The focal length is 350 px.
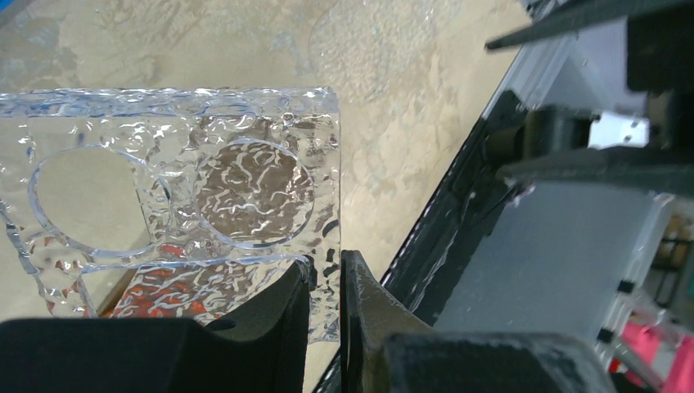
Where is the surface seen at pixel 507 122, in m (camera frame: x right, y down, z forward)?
(0.248, -0.123, 0.558)

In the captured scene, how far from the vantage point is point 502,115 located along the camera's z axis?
0.551 metres

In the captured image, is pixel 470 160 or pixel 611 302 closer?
pixel 470 160

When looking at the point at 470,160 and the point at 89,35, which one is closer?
the point at 89,35

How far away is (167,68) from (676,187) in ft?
1.303

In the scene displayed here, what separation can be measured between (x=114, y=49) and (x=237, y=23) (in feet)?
0.399

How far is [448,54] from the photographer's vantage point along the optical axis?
19.93 inches

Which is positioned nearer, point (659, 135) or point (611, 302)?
point (659, 135)

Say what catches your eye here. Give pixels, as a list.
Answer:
- clear rippled block (245, 123)

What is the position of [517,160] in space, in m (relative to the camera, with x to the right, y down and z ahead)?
(0.228, -0.055, 0.482)

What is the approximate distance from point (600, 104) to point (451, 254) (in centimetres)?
45.7

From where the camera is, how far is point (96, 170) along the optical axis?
0.324m

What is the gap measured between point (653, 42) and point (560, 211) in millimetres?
525

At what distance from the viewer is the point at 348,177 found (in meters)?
0.444

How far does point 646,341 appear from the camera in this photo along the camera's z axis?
28.61 inches

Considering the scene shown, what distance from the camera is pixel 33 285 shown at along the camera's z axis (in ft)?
1.012

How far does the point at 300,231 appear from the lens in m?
0.118

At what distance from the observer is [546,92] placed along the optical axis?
23.70 inches
